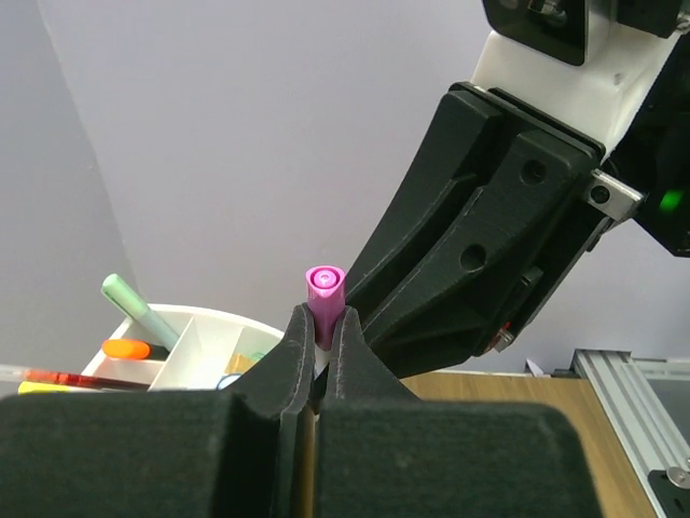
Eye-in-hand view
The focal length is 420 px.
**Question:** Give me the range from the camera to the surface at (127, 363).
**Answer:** approximately 0.365 m

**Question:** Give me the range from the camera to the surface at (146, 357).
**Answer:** approximately 0.380 m

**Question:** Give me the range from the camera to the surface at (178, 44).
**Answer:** approximately 0.495 m

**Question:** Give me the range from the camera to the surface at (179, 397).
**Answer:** approximately 0.034 m

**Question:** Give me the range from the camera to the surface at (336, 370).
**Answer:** approximately 0.090 m

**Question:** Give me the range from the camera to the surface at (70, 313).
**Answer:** approximately 0.545 m

